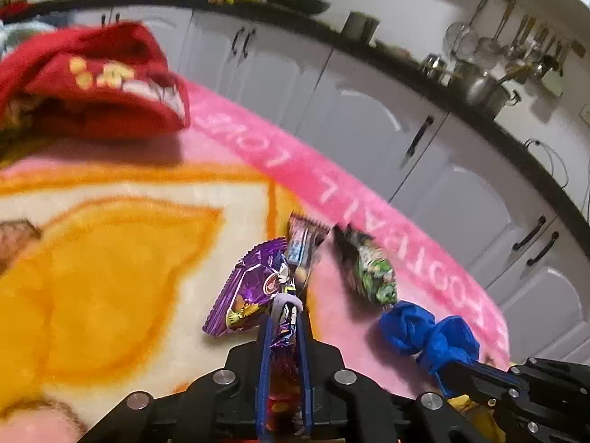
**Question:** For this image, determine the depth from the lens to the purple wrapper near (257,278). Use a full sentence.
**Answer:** In camera coordinates, the purple wrapper near (257,278) has a depth of 5.4 inches.

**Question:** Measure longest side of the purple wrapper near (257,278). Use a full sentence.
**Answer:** The estimated length of the purple wrapper near (257,278) is 2.5 inches.

